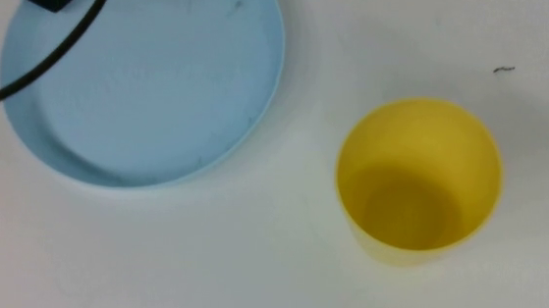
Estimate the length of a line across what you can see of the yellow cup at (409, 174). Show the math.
Real size ≈ 7.9 cm
Edge pixels: (336, 174), (501, 174)
Apparent size = 501 - 336 = 165 px
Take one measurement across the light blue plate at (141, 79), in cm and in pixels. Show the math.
Real size ≈ 17.3 cm
Edge pixels: (28, 86), (276, 86)
Apparent size = 276 - 28 = 248 px
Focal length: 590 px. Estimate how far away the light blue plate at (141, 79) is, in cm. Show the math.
Distance = focal length * real size / apparent size = 590 * 17.3 / 248 = 41.2 cm
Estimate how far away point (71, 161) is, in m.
0.399
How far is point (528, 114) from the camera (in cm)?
38.2
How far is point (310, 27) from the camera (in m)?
0.411
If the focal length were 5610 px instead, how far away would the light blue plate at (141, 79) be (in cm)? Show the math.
Distance = focal length * real size / apparent size = 5610 * 17.3 / 248 = 391.3 cm
